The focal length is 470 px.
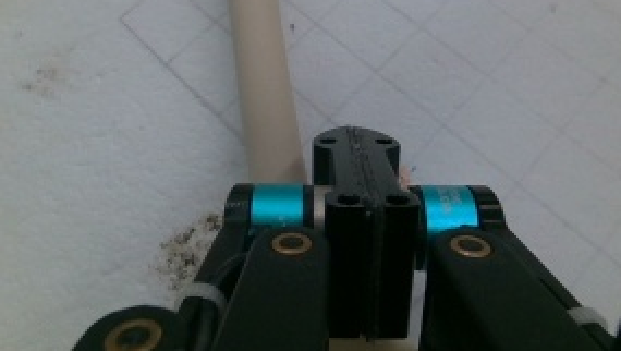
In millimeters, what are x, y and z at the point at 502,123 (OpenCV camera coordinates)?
(52, -14, 127)

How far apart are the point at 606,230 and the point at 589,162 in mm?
18

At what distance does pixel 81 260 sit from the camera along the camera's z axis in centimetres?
12.5

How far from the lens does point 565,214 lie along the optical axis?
120 mm

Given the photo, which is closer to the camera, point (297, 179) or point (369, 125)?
point (297, 179)

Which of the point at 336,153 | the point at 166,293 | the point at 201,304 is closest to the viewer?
the point at 201,304

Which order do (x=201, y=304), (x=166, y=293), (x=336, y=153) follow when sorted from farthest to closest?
(x=166, y=293) > (x=336, y=153) > (x=201, y=304)

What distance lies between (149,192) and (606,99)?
0.416 feet

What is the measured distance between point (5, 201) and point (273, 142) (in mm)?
81

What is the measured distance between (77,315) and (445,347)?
0.095 meters

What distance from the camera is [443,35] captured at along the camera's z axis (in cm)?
13.6

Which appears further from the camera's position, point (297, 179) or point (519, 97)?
point (519, 97)

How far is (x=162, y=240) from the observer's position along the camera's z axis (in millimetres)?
125

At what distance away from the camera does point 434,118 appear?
0.129 metres

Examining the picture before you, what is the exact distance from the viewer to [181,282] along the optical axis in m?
0.122

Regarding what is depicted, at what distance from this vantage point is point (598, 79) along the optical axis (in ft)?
0.422

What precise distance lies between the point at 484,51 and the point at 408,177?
0.044 meters

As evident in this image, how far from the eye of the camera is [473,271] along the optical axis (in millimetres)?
65

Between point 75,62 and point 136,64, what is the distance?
20 millimetres

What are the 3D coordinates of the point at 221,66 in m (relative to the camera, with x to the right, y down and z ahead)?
(-0.026, -0.032, 0.138)

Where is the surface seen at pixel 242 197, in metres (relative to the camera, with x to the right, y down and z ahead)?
(-0.011, 0.004, 0.079)

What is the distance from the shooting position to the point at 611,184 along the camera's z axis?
0.121 meters
